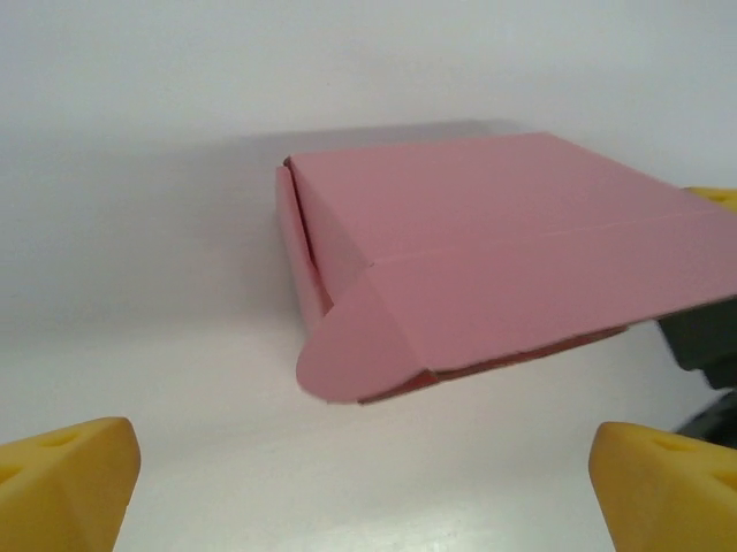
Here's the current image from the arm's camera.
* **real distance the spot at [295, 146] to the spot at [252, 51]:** 5.5 cm
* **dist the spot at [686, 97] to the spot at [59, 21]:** 39.8 cm
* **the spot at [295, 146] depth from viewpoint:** 23.0 cm
